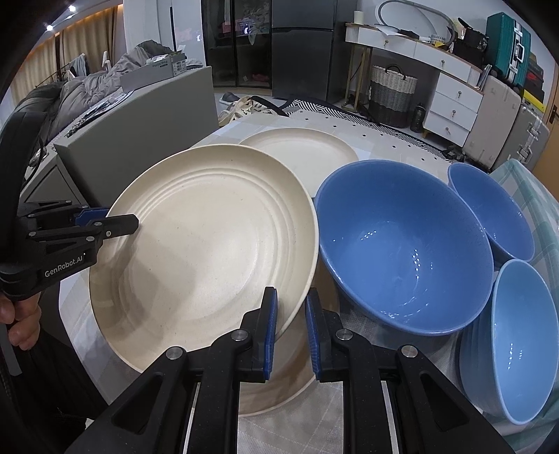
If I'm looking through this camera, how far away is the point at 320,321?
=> 9 cm.
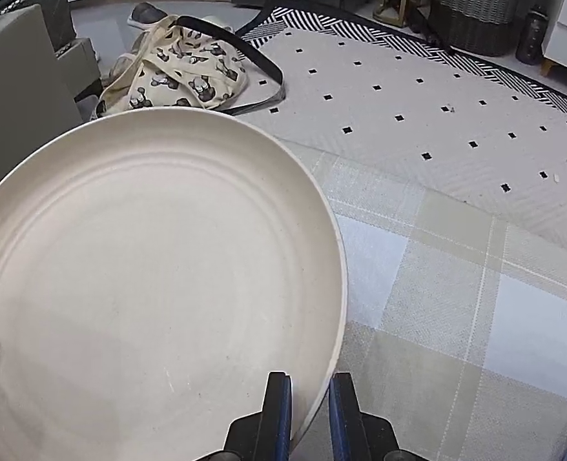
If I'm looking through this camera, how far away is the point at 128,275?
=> 17 cm.
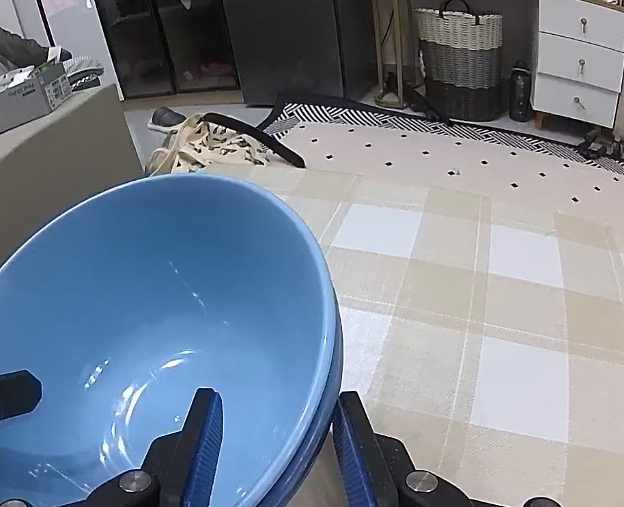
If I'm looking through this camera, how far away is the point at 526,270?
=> 34 cm.
